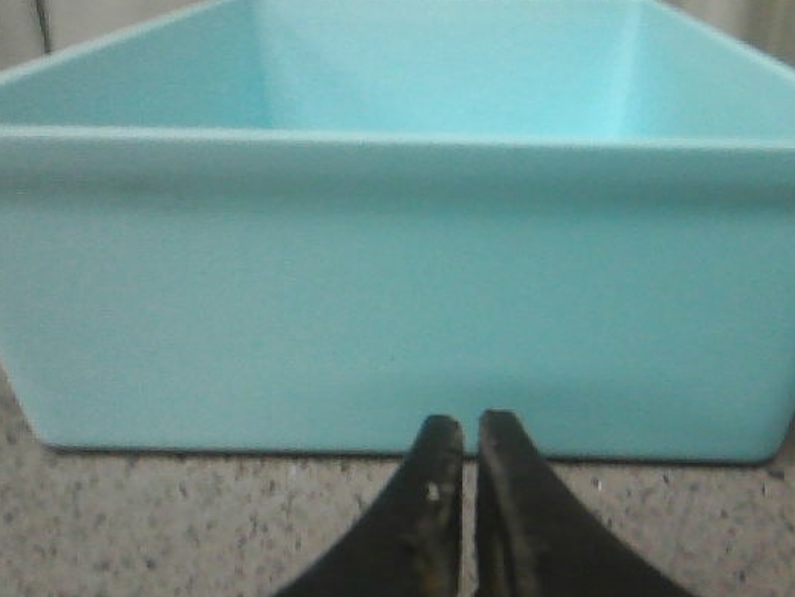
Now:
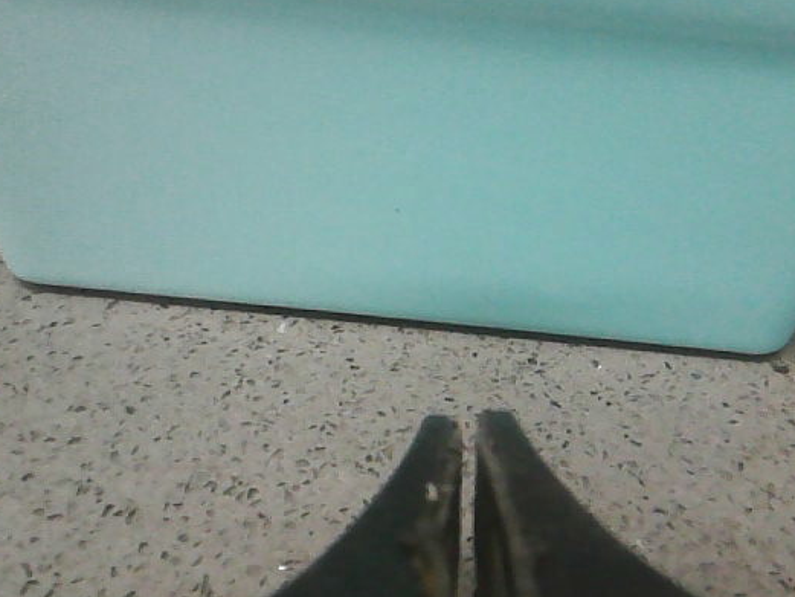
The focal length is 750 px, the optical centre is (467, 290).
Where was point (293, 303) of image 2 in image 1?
[302, 446]
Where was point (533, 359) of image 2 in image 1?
hidden
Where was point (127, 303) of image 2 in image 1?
[148, 459]
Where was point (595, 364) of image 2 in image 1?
[596, 483]
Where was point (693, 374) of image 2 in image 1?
[691, 487]
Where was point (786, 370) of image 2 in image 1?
[782, 475]
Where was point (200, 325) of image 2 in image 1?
[215, 475]
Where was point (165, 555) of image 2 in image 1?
out of view
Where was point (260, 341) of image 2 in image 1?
[272, 486]
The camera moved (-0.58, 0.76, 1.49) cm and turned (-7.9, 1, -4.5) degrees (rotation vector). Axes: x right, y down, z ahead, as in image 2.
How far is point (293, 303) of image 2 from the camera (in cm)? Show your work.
Same point in image 1: (302, 446)
Lens distortion: small
With the camera's turn undone = (302, 446) rotated by (7.9, -1, 4.5) degrees = (284, 327)
Disparity in y = 327 − 303 = 24 px
Pixels from centre = 327 − 290 = 37 px
Depth = (focal length × move down − pixels from centre × move ahead) ÷ disparity = (750 × 0.76 − 37 × 1.49) ÷ 24 = (570 − 55.13) ÷ 24 = 514.87 ÷ 24 = 21.5 cm
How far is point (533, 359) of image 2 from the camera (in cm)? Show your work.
Same point in image 1: hidden, so can't triangulate
Depth ≈ 21.1 cm
